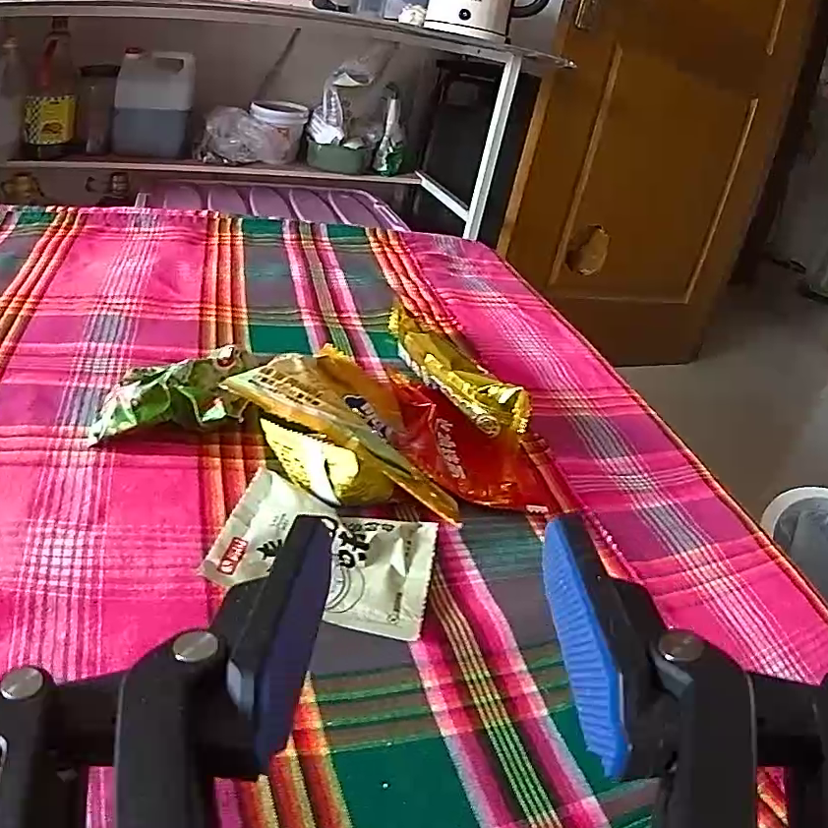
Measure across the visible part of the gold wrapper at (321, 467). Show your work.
True size ~ 5.3 cm
Opposite edges: (272, 450), (393, 493)
Size in the image = sqrt((393 - 272)**2 + (493 - 450)**2) = 128 px
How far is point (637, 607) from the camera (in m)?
0.087
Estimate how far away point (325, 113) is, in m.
1.126
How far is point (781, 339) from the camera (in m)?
2.271
